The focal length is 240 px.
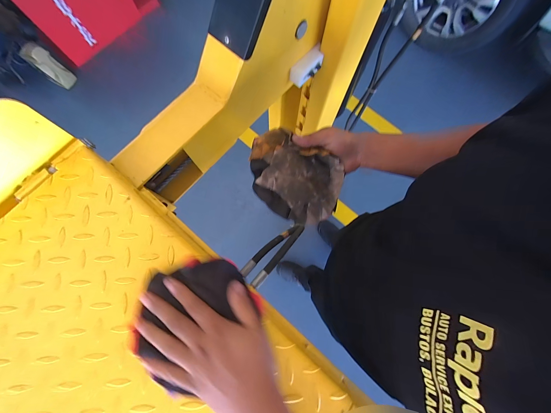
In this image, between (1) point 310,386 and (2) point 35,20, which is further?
(2) point 35,20

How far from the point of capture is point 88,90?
1.879m

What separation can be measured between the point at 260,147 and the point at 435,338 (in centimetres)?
31.4

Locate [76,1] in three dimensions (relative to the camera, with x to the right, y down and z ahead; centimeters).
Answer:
(-123.2, -126.3, 147.9)

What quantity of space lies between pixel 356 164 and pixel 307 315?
100.8 cm

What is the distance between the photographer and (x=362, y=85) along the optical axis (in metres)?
0.877

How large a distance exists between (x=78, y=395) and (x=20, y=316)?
0.127 metres

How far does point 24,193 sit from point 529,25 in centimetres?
239.5

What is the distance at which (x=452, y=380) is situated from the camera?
171mm

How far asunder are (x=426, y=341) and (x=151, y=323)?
0.298 m

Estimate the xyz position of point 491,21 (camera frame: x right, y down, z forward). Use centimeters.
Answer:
(132.0, -113.3, 146.4)

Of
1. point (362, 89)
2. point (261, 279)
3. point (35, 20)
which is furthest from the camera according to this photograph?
point (35, 20)

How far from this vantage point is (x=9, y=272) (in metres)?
0.318

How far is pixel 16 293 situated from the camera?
1.025ft

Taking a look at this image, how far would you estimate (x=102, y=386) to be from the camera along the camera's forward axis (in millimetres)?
290

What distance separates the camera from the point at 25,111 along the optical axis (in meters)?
0.309

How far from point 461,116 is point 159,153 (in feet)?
7.054

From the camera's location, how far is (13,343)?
299 mm

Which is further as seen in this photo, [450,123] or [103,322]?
[450,123]

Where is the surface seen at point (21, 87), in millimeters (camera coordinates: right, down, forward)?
(-1814, -848, 1711)

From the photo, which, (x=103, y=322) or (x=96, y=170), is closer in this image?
(x=103, y=322)

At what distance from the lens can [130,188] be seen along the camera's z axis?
0.356m

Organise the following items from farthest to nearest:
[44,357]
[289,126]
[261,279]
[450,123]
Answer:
1. [450,123]
2. [289,126]
3. [261,279]
4. [44,357]
